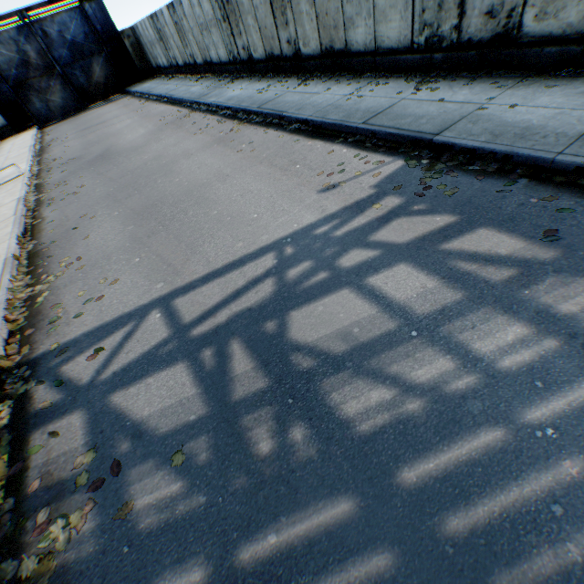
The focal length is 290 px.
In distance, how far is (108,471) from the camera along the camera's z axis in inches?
110

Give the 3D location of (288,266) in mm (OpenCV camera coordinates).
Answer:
(-45, -354, 4117)

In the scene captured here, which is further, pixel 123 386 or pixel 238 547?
pixel 123 386

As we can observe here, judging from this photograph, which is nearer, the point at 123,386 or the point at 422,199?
the point at 123,386

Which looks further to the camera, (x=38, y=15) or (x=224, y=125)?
(x=38, y=15)

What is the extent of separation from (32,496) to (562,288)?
18.1ft

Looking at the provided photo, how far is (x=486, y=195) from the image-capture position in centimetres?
404

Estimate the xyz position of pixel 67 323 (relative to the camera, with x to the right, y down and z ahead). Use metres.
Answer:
(-3.54, 0.49, 4.59)

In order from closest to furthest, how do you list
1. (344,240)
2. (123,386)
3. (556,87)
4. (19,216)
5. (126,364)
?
(123,386), (126,364), (344,240), (556,87), (19,216)

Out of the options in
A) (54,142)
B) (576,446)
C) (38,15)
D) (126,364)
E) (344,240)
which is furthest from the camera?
(38,15)

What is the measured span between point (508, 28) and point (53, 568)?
10254 millimetres

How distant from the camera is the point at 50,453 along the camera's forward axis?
10.1 feet

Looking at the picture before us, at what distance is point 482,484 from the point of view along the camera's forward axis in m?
2.02

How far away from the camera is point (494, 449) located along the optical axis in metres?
2.14

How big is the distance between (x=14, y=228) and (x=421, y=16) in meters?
11.5

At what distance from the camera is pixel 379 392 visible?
2625 millimetres

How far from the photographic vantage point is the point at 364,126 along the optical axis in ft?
20.6

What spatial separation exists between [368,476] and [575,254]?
10.2ft

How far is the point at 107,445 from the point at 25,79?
106ft

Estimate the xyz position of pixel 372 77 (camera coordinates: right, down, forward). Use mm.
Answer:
(2366, -6296, 8555)

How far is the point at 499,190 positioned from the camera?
4043mm

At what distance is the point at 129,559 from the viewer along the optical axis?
2.27m

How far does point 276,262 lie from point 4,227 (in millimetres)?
8700
